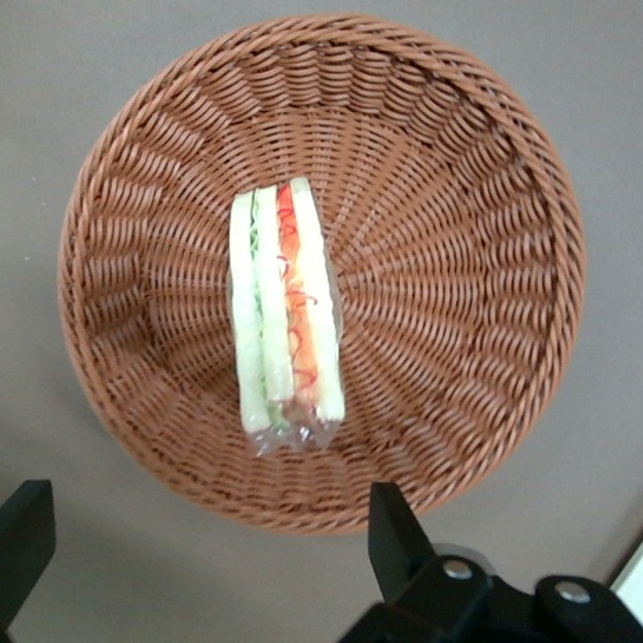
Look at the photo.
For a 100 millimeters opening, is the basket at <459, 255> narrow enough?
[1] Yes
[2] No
[2]
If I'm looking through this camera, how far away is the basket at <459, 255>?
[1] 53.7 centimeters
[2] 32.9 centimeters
[2]
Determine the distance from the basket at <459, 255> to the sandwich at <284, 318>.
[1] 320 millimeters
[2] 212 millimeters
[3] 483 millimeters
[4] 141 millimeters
[4]
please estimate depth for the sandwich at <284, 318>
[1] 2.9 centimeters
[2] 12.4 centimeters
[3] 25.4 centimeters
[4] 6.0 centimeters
[3]
